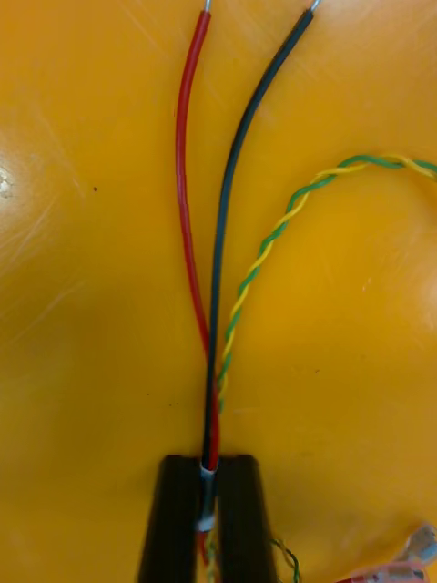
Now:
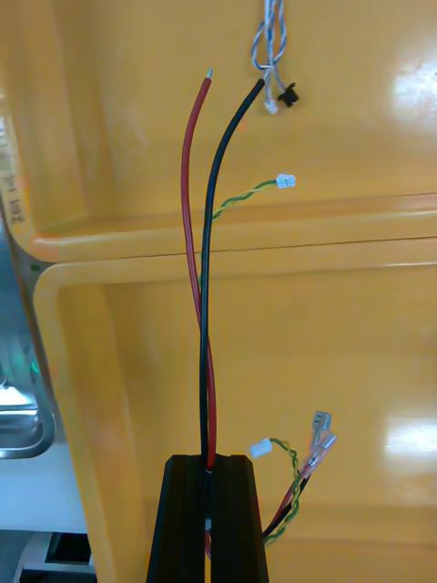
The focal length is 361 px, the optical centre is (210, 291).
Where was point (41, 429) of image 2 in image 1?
out of view
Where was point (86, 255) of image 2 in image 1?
out of view
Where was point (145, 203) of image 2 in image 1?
out of view
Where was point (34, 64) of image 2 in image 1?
out of view
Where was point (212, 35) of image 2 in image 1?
out of view
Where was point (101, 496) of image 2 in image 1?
out of view
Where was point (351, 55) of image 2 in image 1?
out of view
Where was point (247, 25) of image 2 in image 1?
out of view
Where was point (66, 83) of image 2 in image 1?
out of view
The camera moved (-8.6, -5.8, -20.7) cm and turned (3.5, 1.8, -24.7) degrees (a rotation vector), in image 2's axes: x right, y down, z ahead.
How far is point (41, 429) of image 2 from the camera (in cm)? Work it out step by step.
Same point in image 1: out of view, so can't triangulate
Depth ≈ 30.7 cm
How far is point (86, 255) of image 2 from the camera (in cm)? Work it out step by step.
Same point in image 1: out of view, so can't triangulate
Depth ≈ 21.3 cm
